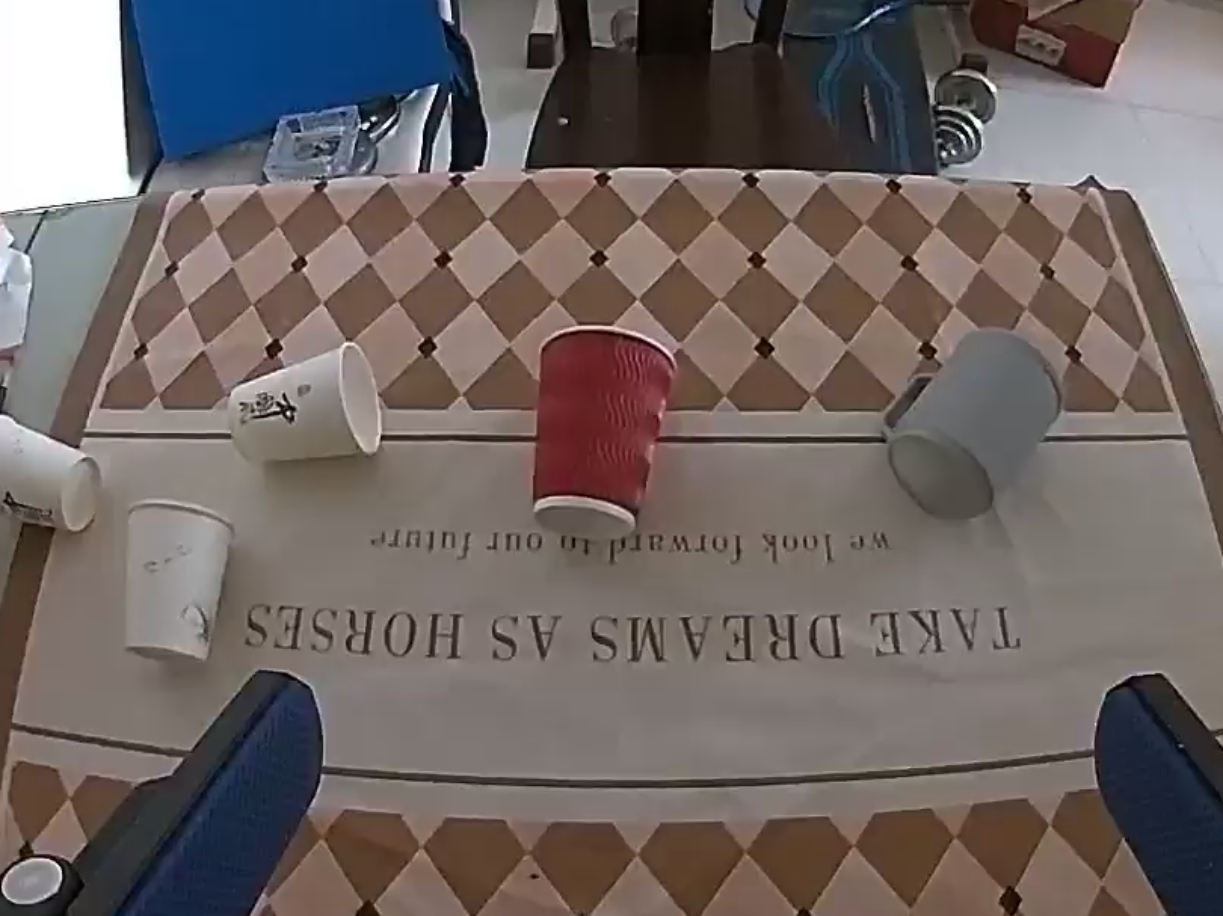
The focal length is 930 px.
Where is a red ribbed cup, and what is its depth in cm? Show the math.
Position in the image: (601, 379)
Edges: (594, 536), (610, 327)
Size in pixels = √((610 - 594)² + (536 - 327)²) = 210 px
Physical size ≈ 12.5 cm
Depth = focal length · physical size / size in pixels = 930 · 12.5 / 210 = 55.4 cm
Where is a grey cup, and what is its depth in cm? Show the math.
Position in the image: (970, 420)
Edges: (909, 493), (1032, 347)
Size in pixels = √((1032 - 909)² + (493 - 347)²) = 191 px
Physical size ≈ 12.3 cm
Depth = focal length · physical size / size in pixels = 930 · 12.3 / 191 = 59.9 cm
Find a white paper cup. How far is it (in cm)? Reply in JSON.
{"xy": [172, 544], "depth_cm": 48.7}
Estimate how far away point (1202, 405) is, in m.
0.664
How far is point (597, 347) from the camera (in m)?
0.555
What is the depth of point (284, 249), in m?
0.695
